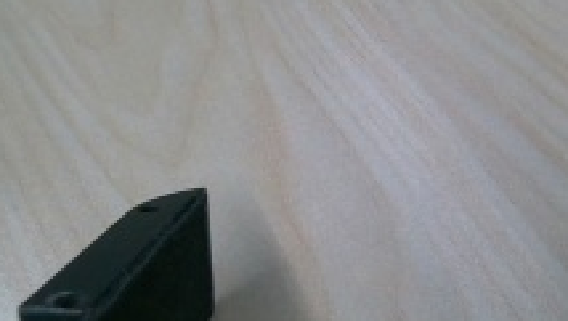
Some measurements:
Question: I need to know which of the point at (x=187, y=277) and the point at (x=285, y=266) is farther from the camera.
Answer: The point at (x=285, y=266)

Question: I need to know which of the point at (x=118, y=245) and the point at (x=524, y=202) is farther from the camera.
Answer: The point at (x=524, y=202)

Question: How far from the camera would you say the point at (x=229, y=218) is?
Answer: 11.5 centimetres

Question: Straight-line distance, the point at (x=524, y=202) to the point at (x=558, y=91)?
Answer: 2.9 centimetres

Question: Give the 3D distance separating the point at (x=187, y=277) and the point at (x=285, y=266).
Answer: 3.1 centimetres

